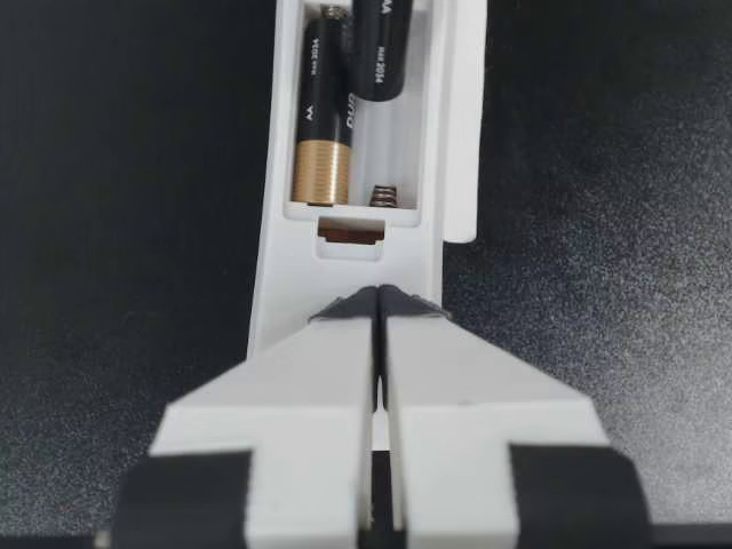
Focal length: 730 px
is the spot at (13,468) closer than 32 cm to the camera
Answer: yes
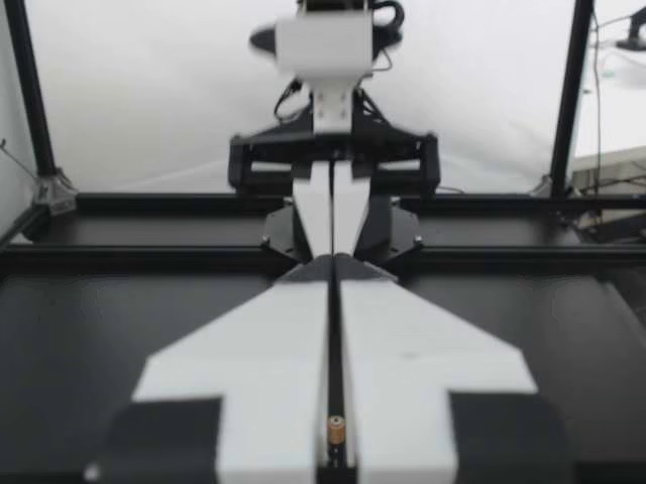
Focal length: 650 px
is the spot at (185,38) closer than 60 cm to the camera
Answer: no
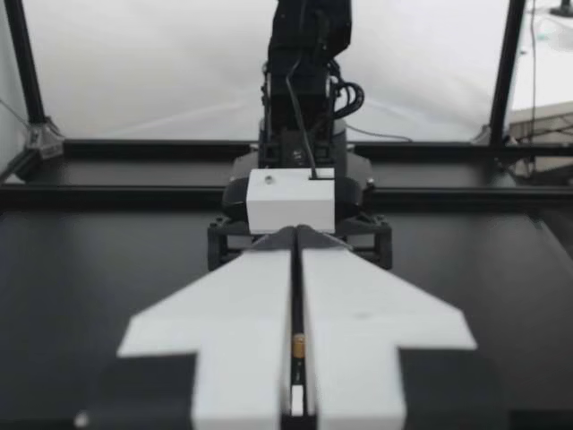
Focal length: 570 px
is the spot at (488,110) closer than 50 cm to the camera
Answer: no
